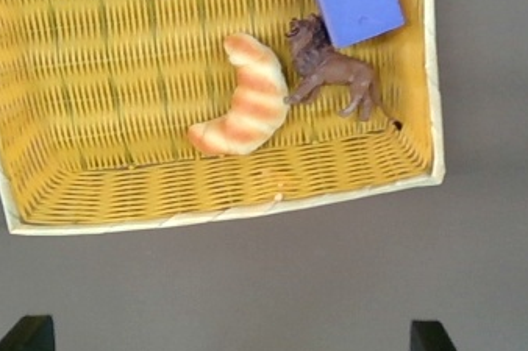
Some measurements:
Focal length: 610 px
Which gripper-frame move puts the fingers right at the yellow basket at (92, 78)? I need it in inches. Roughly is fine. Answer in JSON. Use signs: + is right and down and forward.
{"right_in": -6, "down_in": -2, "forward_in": 16}
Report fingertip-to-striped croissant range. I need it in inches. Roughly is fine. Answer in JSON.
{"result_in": 15}
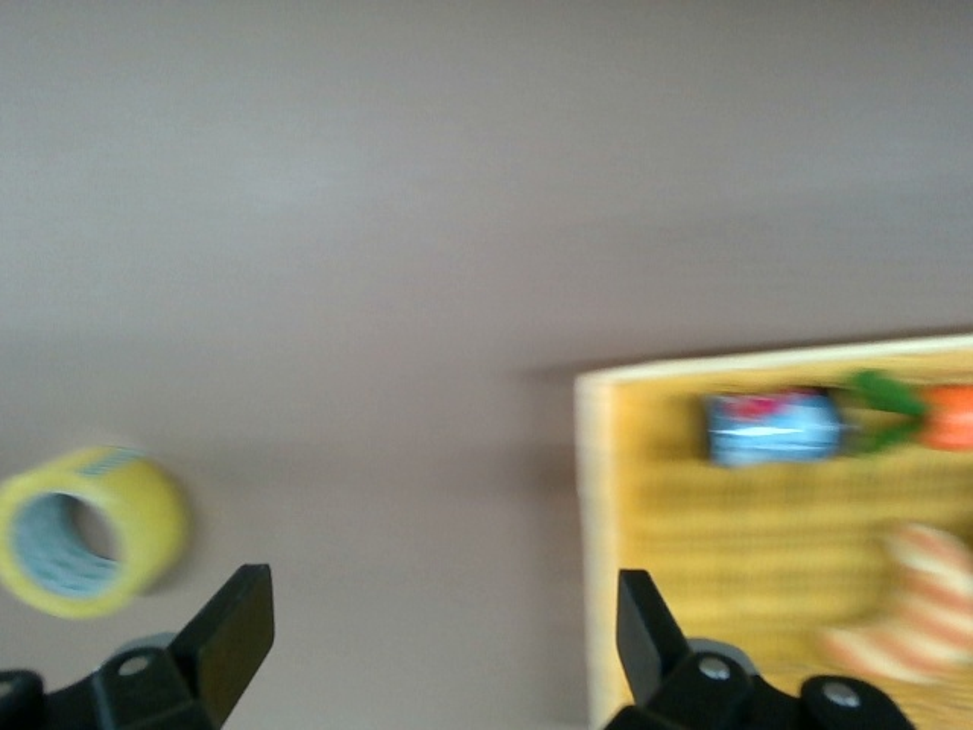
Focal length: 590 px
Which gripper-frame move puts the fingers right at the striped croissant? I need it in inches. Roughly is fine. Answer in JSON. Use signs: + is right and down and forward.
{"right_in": 12, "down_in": 6, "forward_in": 8}
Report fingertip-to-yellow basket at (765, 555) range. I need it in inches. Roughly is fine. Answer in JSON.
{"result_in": 13}
